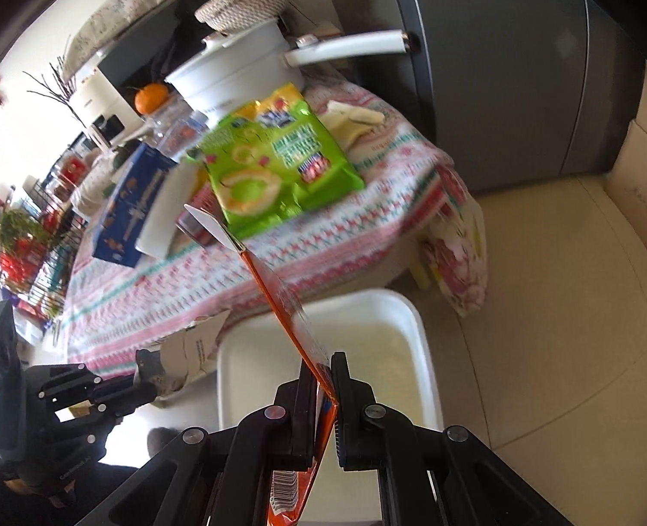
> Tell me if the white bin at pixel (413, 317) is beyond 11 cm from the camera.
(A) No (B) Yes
B
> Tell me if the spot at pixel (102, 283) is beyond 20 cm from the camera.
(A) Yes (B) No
A
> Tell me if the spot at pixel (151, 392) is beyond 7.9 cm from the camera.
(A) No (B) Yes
B
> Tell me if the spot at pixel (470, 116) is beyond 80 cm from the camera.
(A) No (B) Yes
A
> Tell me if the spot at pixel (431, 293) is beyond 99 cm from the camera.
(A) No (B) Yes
A
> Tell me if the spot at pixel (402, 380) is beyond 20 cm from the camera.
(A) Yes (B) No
A
